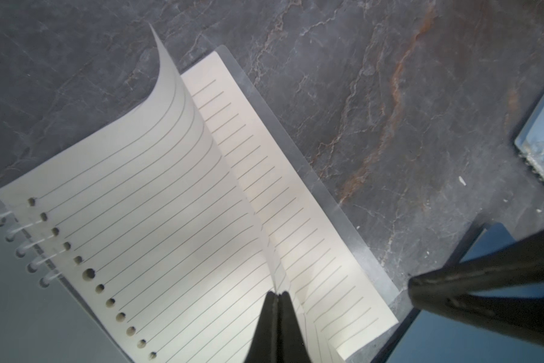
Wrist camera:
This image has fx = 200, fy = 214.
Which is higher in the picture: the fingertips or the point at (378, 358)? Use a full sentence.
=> The fingertips are higher in the picture.
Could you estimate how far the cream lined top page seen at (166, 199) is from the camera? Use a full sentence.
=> The distance from the camera to the cream lined top page seen at (166, 199) is 127 millimetres.
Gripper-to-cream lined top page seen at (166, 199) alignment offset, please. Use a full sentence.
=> Depth aside, aligning with the cream lined top page seen at (166, 199) needs a move of 70 millimetres to the left and 22 millimetres up.
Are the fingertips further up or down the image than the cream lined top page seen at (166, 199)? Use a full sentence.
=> In the image, the fingertips appear further down.
